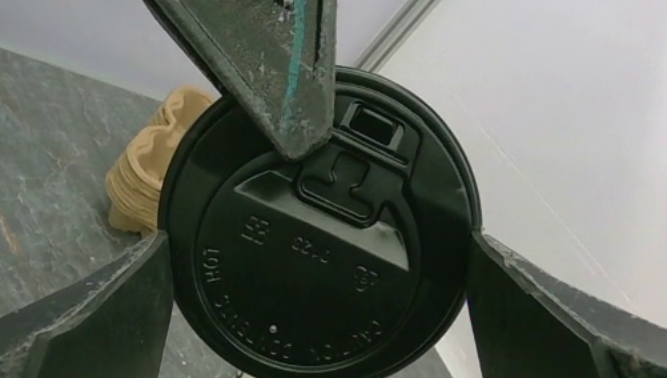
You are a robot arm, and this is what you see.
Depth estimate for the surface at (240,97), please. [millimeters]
132 mm.
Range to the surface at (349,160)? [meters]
0.144 m.
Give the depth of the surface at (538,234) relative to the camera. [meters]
0.761 m.
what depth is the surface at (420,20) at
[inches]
37.2 in.
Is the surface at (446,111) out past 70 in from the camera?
No.
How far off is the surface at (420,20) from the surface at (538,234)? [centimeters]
40.6 cm.
